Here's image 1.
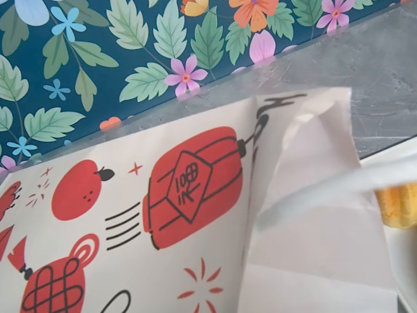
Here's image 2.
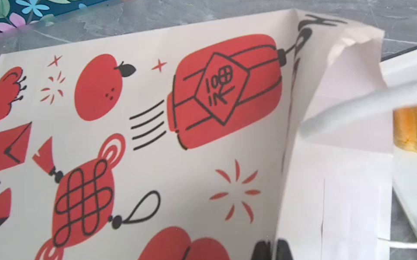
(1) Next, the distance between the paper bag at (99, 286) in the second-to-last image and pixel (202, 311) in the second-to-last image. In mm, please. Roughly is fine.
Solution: The segment joining the paper bag at (99, 286) in the second-to-last image and pixel (202, 311) in the second-to-last image has a length of 66 mm.
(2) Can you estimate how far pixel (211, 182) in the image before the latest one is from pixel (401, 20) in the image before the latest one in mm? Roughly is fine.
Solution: The Euclidean distance from pixel (401, 20) in the image before the latest one to pixel (211, 182) in the image before the latest one measures 430 mm.
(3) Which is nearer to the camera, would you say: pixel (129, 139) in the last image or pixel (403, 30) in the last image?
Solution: Depth-wise, of pixel (129, 139) in the last image and pixel (403, 30) in the last image, the nearer is pixel (129, 139) in the last image.
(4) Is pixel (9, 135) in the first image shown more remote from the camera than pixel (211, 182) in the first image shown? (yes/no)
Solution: Yes
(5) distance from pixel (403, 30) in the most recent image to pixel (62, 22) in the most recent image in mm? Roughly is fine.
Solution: A string stretched from pixel (403, 30) in the most recent image to pixel (62, 22) in the most recent image would measure 434 mm.
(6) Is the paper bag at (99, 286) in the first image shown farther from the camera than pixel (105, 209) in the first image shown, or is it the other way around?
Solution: Of the two, the paper bag at (99, 286) in the first image shown and pixel (105, 209) in the first image shown, the farther is pixel (105, 209) in the first image shown.
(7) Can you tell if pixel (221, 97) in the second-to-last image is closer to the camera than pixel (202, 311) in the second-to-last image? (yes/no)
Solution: No
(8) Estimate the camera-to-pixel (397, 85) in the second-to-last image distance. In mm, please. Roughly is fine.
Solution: In camera coordinates, pixel (397, 85) in the second-to-last image has a depth of 348 mm.
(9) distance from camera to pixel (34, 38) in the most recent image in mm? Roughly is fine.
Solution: Pixel (34, 38) in the most recent image sits 428 mm from the camera.
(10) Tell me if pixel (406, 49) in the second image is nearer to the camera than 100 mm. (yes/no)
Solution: No
